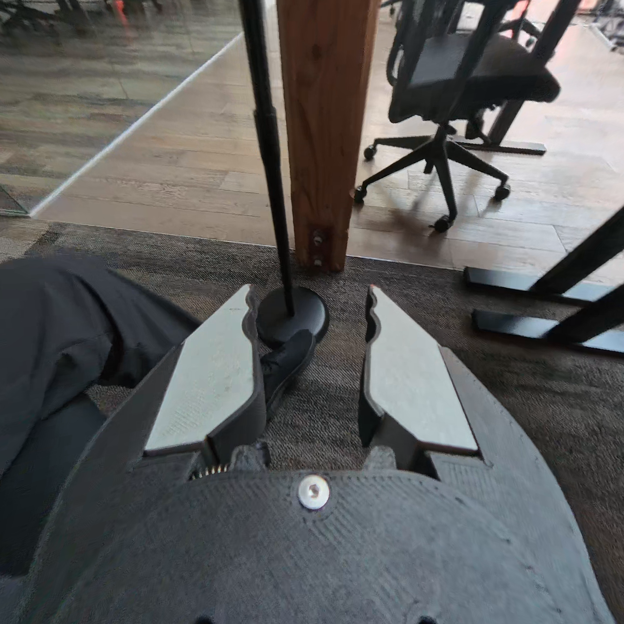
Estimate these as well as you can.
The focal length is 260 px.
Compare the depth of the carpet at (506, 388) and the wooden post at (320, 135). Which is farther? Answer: The carpet, by depth.
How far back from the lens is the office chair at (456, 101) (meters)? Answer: About 0.781m.
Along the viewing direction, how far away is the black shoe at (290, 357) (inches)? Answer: It's 29.0in away.
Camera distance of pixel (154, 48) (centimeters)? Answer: The camera is 250.3cm from pixel (154, 48).
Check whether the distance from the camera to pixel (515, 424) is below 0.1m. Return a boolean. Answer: True
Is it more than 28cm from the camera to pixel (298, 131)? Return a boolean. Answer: True
